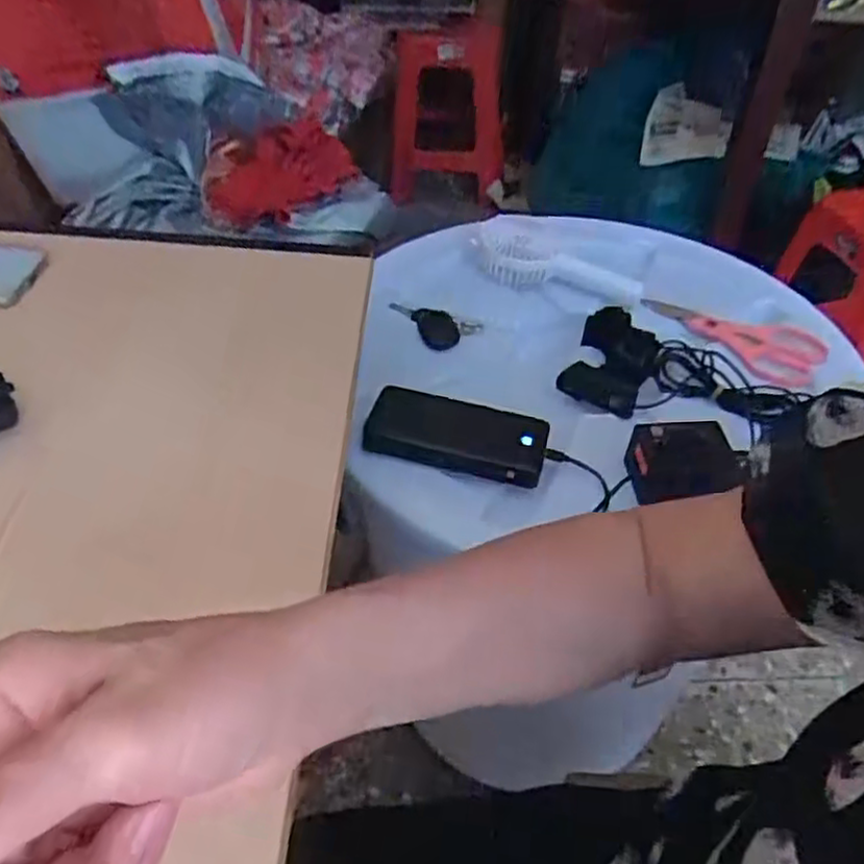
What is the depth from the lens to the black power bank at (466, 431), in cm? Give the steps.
Edge pixels: (366, 417), (545, 456)
True size across the line of sight ≈ 16.0 cm
Size in the image = √((545 - 366)² + (456 - 417)²) = 183 px
Focal length ≈ 740 px
Depth = focal length × true size / size in the image = 740 × 16.0 / 183 = 64.7 cm
